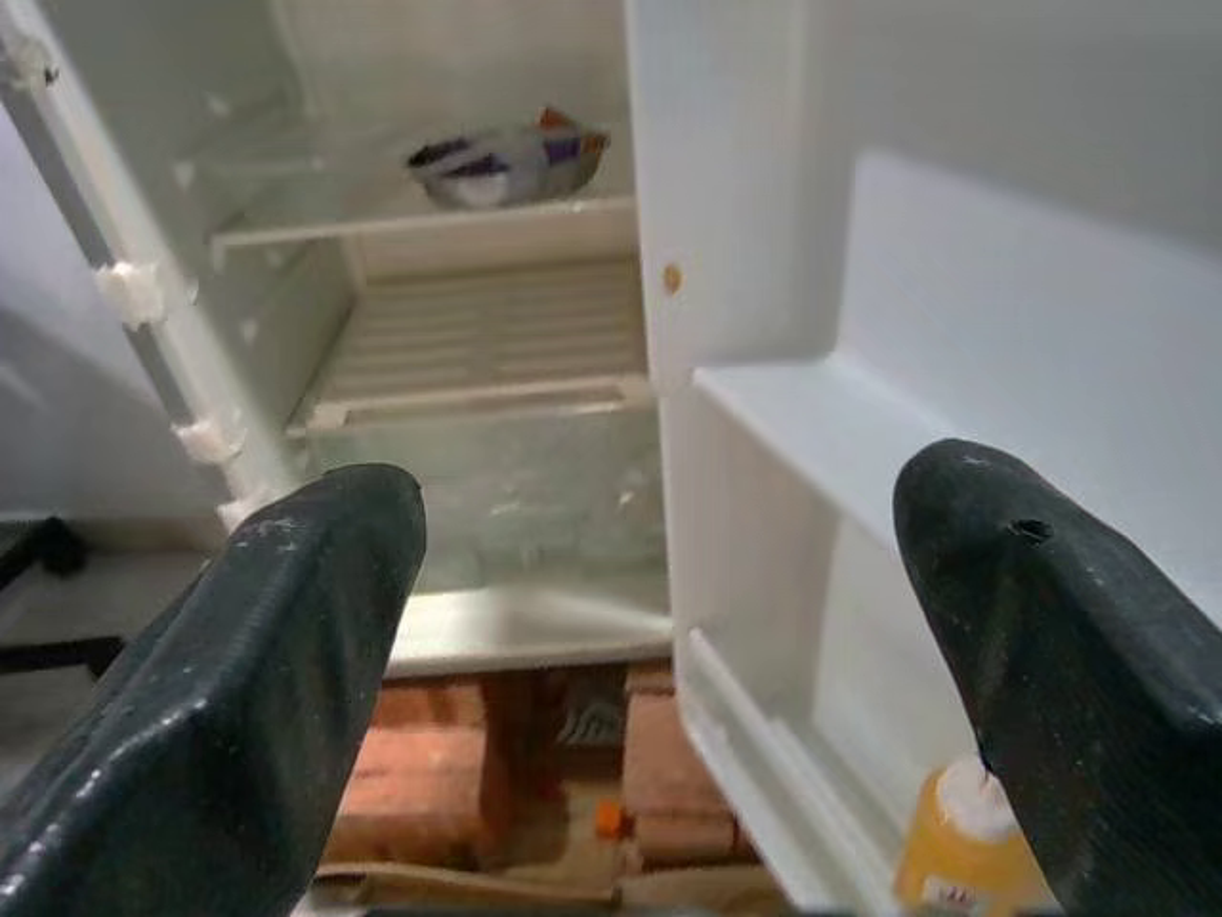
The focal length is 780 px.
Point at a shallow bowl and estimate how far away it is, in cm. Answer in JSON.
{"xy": [501, 161], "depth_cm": 57.5}
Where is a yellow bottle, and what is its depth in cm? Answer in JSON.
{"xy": [965, 849], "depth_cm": 37.0}
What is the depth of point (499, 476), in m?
0.758
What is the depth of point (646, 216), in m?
0.402
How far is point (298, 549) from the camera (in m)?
0.072
